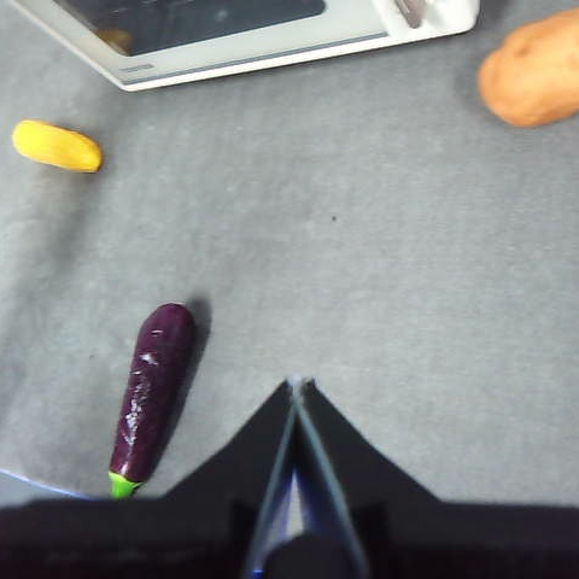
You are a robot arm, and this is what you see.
- distance left right from fingers to the eggplant located at (167,332), in centimeters? Digits only. Positive means right.
= -11
- how far ahead of the gripper tips is the potato located at (563,59) along its axis
Use centimeters. Digits only.
= 25
- How far ahead of the fingertips is the eggplant located at (167,332), measured along the gripper's pointing direction, in centimeters? Digits only.
= 29
- Aligning with the potato located at (563,59). Lateral correction? Vertical correction, in centimeters? Digits only. Use signs: + is right and up.
= 16, 8
